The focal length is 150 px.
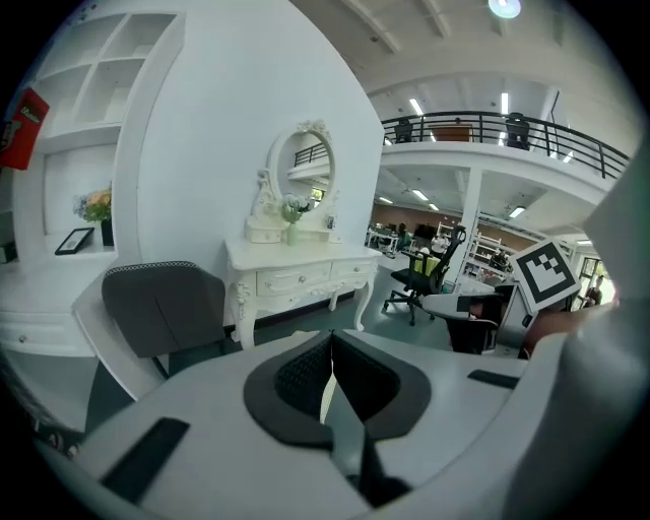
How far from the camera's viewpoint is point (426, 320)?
5.195 ft

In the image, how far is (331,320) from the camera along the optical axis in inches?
55.09

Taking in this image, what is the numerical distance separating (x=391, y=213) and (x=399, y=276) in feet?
16.608

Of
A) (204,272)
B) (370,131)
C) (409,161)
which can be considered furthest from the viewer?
(409,161)

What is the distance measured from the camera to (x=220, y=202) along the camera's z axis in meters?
0.692

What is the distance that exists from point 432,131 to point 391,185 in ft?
7.575

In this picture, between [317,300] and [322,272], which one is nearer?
[322,272]

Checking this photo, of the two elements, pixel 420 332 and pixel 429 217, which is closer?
pixel 420 332

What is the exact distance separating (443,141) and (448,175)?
3.038ft

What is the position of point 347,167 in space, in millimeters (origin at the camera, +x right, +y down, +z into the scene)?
(167, -752, 1153)

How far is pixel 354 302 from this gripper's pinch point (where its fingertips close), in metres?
1.757

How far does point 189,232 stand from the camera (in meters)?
0.627

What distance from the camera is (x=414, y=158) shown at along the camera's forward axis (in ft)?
8.359

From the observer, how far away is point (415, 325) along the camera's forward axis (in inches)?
58.21

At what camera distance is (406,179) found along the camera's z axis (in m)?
4.044

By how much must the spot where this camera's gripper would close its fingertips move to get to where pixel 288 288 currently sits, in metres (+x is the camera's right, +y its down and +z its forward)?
(-0.176, 0.081, 0.539)

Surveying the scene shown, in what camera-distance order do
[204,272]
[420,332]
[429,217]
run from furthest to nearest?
[429,217] > [420,332] > [204,272]

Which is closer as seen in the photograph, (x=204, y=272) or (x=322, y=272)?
(x=204, y=272)

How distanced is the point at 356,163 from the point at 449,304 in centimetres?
138.3

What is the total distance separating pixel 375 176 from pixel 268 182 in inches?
44.33

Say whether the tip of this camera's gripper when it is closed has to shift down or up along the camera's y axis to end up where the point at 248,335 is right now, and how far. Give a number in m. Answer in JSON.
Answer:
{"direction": "down", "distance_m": 0.290}

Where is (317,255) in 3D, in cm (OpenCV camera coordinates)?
(-5.1, -1.3, 76.9)

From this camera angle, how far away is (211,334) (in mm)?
475

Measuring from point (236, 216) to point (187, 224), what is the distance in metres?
0.263

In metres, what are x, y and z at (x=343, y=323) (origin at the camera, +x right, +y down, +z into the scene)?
(0.154, 0.620, 1.382)

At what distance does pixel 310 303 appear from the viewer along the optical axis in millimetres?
1427

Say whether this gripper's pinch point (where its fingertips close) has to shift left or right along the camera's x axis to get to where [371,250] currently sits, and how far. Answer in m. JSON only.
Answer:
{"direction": "right", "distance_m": 0.325}
